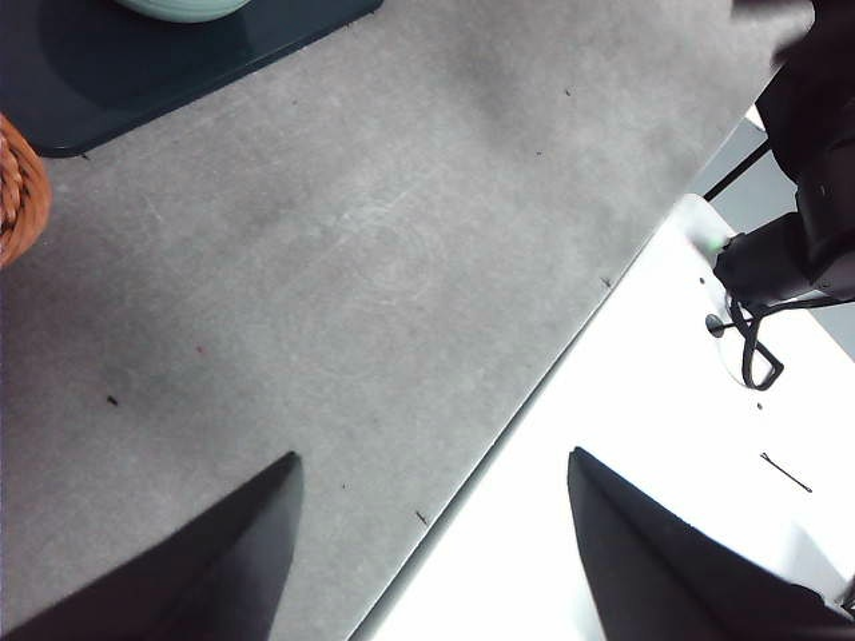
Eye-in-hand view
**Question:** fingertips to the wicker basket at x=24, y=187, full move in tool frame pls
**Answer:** 0.151 m left / 0.039 m up / 0.120 m forward.

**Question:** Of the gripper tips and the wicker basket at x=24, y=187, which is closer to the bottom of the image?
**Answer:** The gripper tips.

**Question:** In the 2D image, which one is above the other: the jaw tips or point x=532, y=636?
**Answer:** The jaw tips.

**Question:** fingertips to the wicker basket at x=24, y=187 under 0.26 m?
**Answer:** Yes.

